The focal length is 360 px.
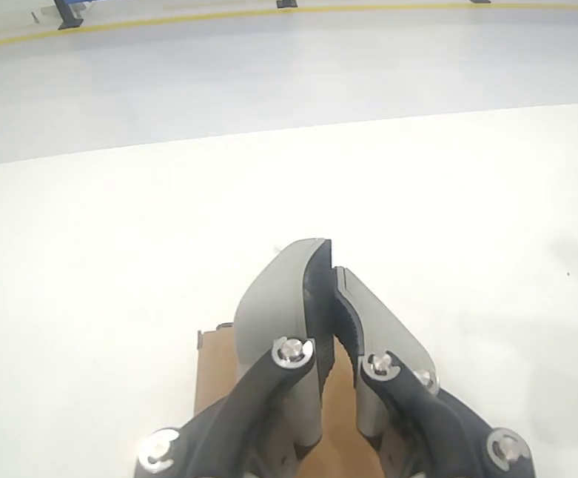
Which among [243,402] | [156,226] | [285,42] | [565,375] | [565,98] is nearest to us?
[243,402]

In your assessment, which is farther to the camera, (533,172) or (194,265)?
(533,172)

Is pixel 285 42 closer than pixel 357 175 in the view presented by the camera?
No

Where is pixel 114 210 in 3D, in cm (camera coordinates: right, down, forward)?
(-16.9, -2.7, 37.0)

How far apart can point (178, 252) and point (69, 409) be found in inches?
5.58

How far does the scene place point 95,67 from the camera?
224.4 cm

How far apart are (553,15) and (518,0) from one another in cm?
34.0

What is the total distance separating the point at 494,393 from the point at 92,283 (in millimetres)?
325

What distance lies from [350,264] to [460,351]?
4.43 inches

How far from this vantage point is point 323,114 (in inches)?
68.95

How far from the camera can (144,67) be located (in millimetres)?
2197

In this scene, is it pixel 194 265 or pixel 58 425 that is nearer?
pixel 58 425

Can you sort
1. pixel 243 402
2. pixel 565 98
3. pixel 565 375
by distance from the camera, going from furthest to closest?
pixel 565 98, pixel 565 375, pixel 243 402

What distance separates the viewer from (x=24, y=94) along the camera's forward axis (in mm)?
2088

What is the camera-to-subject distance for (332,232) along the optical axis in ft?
1.072

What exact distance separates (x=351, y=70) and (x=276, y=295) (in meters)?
2.185

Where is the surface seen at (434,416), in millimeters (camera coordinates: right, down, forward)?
(30, 37, 67)

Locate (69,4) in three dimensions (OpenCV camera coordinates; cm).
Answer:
(-149.6, -159.5, 264.8)

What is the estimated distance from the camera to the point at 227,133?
1.706 metres

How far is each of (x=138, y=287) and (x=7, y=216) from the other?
17.9cm

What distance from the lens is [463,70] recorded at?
1956 mm

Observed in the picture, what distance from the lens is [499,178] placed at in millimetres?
360

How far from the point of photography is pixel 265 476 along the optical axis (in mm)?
70
